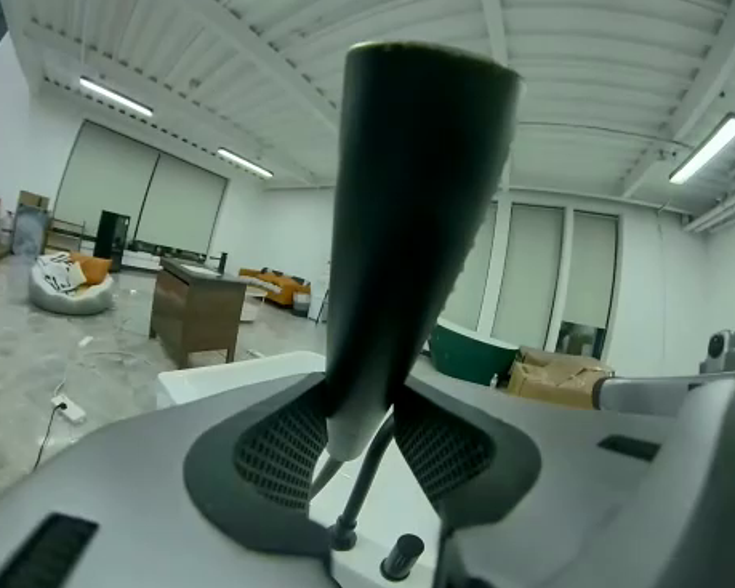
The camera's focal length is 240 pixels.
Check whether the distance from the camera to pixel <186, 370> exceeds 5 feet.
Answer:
No
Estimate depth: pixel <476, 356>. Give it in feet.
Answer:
9.3 feet
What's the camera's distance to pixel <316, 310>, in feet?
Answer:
14.1 feet
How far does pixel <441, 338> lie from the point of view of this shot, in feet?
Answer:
10.0 feet
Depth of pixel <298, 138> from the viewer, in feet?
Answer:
10.8 feet
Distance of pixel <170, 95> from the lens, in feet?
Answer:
6.7 feet
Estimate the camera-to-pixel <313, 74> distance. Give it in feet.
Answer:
6.0 feet
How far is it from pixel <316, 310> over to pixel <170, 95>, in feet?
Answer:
13.4 feet
